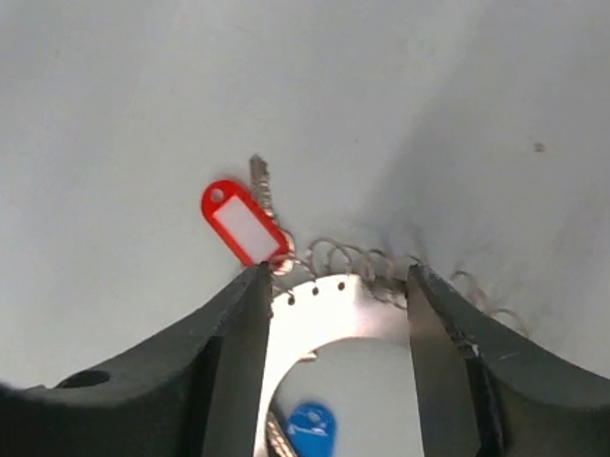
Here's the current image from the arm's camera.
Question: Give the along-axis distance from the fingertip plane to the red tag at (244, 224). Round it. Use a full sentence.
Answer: The gripper's remaining advance to be level with the red tag at (244, 224) is 7 centimeters.

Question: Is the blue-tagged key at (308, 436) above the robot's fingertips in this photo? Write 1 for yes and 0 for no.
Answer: 0.

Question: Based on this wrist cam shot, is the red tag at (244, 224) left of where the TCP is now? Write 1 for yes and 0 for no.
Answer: 1

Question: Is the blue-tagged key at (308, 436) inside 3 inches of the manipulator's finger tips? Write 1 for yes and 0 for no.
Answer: 0

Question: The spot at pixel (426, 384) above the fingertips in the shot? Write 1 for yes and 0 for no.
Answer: 0.

